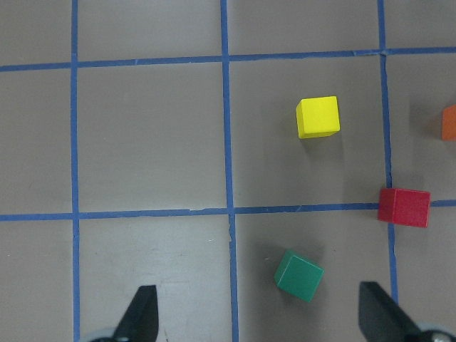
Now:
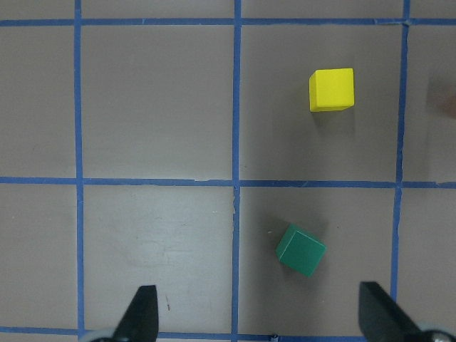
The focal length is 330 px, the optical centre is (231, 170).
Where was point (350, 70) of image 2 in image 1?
[334, 97]
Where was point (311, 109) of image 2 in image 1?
[300, 136]
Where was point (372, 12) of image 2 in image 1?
[350, 44]
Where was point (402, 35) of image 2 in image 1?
[381, 64]
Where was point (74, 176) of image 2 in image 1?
[70, 211]
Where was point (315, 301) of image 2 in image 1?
[317, 329]
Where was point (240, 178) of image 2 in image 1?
[234, 206]
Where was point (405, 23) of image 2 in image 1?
[382, 54]
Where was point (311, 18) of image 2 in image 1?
[294, 53]
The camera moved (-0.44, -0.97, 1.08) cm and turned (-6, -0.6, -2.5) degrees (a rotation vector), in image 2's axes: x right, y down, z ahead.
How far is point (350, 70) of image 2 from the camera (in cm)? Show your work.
Same point in image 1: (334, 97)
Lens distortion: small
With the camera's turn undone = (334, 97) rotated by (6, 0.6, 2.5) degrees = (345, 64)
Parallax in y = 64 - 70 = -6 px, too small to triangulate
Depth ≈ 43.8 cm
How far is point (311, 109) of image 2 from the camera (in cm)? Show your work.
Same point in image 1: (300, 136)
Lens distortion: small
With the camera's turn undone = (300, 136) rotated by (6, 0.6, 2.5) degrees = (307, 104)
Parallax in y = 104 - 109 = -5 px, too small to triangulate
Depth ≈ 47.7 cm
